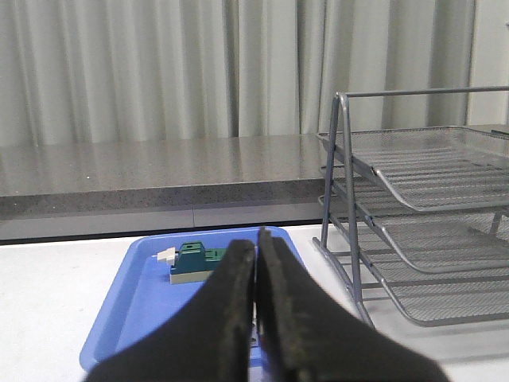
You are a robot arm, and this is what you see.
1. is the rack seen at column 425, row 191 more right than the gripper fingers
yes
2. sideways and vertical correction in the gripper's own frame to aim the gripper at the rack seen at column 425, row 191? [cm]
Right by 18.9cm, then down by 9.5cm.
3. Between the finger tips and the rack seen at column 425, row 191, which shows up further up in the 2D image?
The rack seen at column 425, row 191.
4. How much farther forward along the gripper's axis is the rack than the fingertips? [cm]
Approx. 29.6cm.
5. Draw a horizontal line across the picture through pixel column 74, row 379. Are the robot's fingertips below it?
No.
